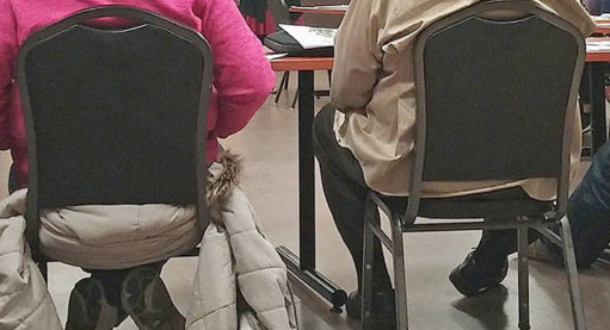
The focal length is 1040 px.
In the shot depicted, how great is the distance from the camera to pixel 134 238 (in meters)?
1.99

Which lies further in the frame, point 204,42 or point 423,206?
point 423,206

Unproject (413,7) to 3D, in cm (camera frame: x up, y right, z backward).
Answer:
(33, 23, -216)

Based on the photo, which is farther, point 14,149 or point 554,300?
point 554,300

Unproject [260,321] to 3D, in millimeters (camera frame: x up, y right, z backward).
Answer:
(-303, -86, -2019)

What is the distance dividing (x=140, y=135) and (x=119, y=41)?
19 centimetres

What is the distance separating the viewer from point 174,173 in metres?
2.00

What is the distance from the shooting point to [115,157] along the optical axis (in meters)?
1.96

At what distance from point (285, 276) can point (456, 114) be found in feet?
1.65

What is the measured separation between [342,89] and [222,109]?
32 cm

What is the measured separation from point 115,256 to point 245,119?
392 mm

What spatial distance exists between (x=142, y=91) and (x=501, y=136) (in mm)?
779

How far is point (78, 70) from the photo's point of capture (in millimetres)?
1891

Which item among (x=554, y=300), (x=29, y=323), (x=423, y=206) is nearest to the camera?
(x=29, y=323)

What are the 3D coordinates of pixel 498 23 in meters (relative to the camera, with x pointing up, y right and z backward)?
(0.29, 0.40, -2.13)

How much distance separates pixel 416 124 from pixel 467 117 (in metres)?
0.11

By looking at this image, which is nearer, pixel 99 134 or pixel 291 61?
pixel 99 134

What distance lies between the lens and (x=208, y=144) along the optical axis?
216 cm

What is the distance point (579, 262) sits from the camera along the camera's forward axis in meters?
3.10

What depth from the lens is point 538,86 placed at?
2.20 m

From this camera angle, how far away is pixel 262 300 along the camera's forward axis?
6.57 feet

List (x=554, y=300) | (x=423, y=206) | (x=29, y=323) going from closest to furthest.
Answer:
(x=29, y=323)
(x=423, y=206)
(x=554, y=300)

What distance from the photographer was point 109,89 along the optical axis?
1915mm
